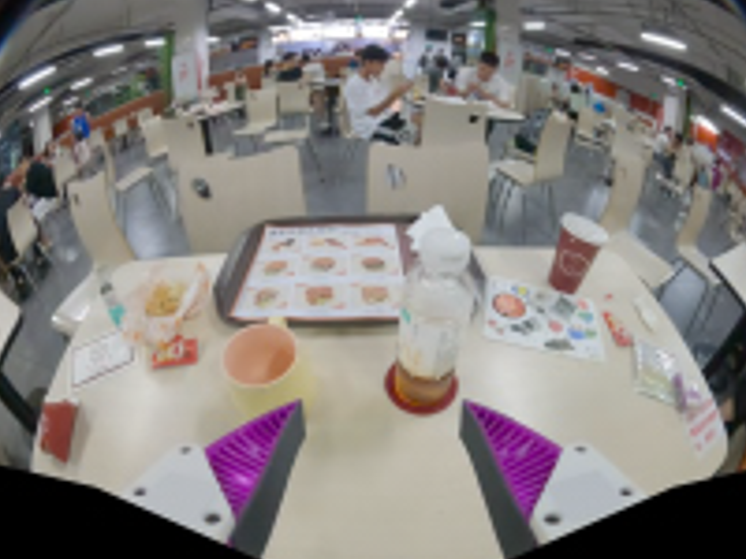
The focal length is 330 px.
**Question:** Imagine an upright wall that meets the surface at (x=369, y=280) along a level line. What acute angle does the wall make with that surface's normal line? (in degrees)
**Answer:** 1°

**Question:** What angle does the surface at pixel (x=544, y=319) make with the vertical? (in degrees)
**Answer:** 89°

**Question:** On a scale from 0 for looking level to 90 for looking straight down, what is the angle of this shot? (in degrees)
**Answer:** 39°

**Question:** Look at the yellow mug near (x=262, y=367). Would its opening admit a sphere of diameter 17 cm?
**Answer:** No

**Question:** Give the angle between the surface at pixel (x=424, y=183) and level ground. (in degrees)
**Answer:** 74°

